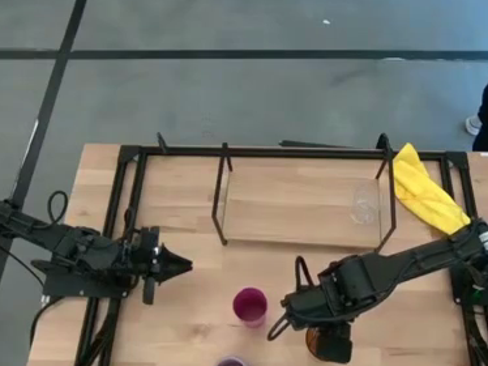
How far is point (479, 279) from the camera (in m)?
0.902
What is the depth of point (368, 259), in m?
0.618
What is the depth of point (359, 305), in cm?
60.3
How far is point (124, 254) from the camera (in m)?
0.863
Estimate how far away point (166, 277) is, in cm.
90.2
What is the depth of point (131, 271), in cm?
86.6
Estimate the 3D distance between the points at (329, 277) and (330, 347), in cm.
15.5
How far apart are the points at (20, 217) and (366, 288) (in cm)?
73.4
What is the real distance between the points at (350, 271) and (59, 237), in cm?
60.3
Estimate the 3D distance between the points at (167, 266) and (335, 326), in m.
0.379
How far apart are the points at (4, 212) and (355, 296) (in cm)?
75.9
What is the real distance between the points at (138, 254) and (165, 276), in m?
0.089
